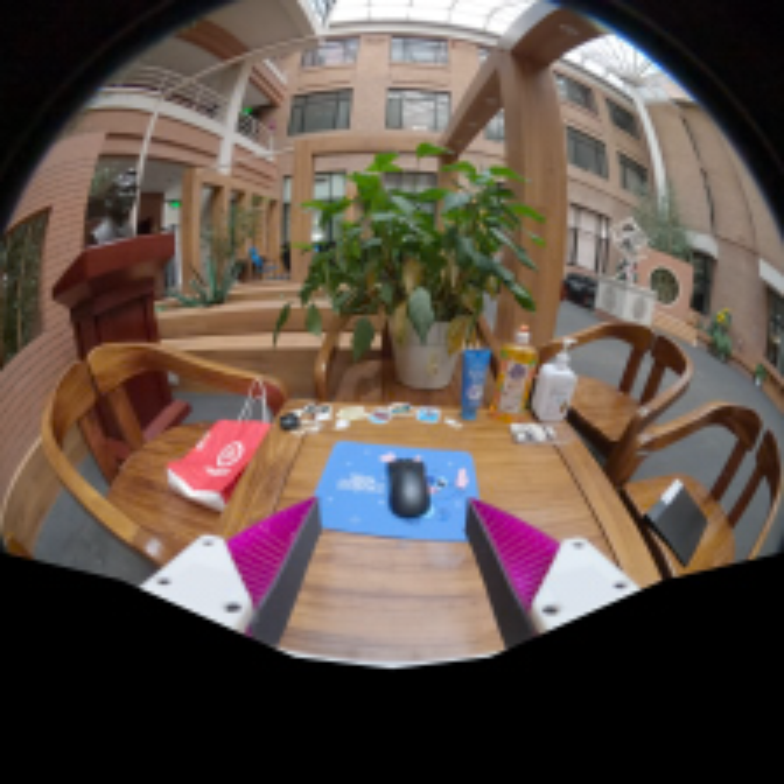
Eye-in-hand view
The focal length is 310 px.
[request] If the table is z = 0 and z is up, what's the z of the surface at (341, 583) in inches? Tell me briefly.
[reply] It's 0.0 in up.
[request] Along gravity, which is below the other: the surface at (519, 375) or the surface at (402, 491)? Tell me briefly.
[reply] It's the surface at (402, 491).
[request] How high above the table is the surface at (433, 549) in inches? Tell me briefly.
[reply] It's 0.0 in up.
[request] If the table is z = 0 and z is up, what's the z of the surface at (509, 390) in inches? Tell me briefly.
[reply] Its height is 3.1 in.
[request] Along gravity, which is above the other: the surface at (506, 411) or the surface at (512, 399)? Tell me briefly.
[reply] It's the surface at (512, 399).
